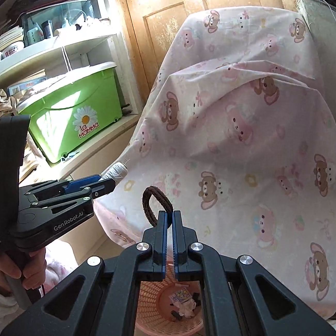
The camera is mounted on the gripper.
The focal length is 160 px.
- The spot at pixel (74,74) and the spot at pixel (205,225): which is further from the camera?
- the spot at pixel (74,74)
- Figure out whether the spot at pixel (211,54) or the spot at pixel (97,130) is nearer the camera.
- the spot at pixel (211,54)
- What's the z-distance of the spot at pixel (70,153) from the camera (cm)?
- 53.2 centimetres
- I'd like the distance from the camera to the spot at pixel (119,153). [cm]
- 67.0 centimetres
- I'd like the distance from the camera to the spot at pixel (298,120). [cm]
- 20.2 centimetres
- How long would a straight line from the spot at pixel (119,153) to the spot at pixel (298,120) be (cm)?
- 64.7 centimetres
